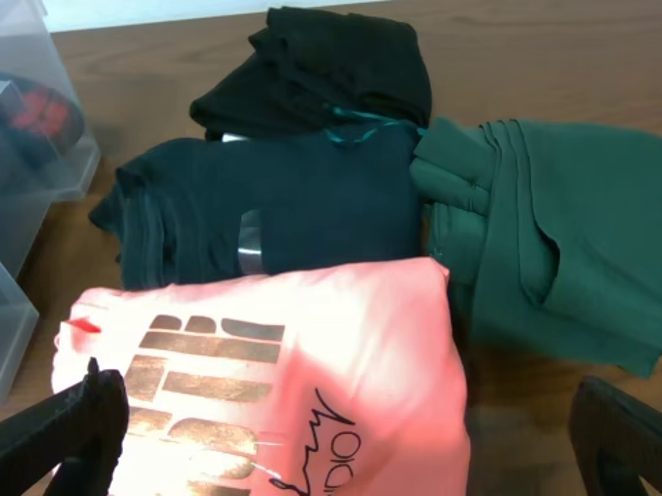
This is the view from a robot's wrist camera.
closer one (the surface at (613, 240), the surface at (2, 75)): The surface at (613, 240).
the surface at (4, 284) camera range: 0.230 m.
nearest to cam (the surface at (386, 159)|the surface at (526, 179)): The surface at (526, 179).
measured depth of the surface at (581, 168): 0.204 m.
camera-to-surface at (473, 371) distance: 0.222 m.
